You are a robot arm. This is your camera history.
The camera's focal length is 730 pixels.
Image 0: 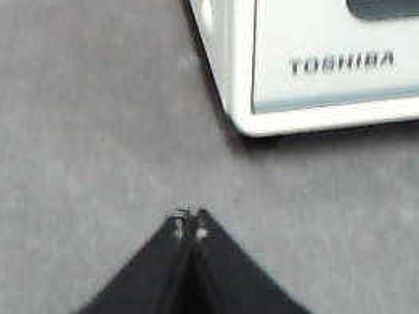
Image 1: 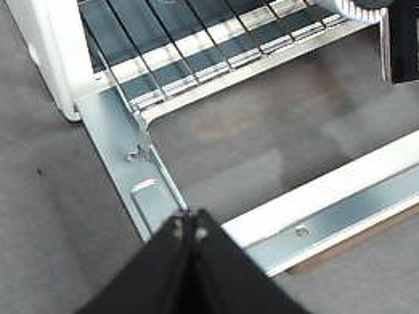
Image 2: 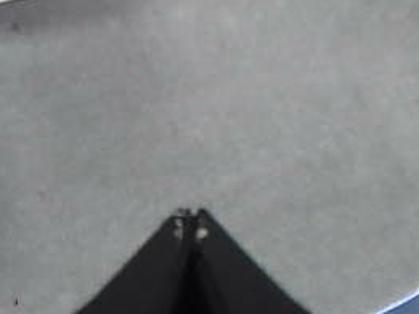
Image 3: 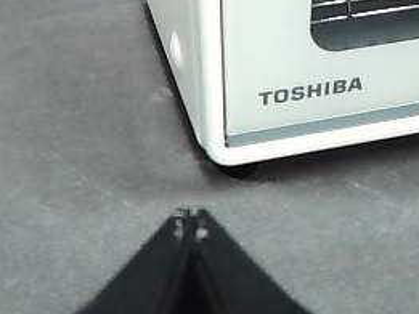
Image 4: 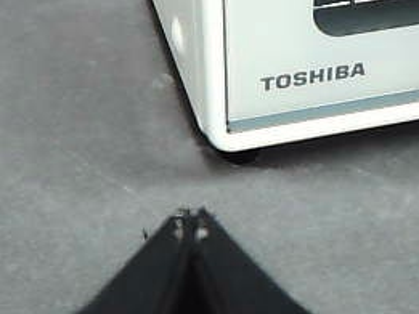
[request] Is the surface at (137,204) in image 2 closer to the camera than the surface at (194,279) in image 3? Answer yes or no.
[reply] No
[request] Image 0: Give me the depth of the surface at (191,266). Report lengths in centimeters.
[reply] 10.9 centimetres
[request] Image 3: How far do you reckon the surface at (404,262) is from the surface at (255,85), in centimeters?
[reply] 8.5 centimetres
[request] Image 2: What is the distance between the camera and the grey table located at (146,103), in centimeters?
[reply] 46.7 centimetres
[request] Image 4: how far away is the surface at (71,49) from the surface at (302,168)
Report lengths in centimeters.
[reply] 15.6 centimetres
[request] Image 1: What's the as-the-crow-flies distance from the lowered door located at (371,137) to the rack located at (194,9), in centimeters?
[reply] 15.1 centimetres
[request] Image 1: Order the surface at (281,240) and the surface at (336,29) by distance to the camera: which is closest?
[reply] The surface at (281,240)
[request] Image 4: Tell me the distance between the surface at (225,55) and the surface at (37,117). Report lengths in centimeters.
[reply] 12.4 centimetres
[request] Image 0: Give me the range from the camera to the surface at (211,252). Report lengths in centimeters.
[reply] 11.2 centimetres
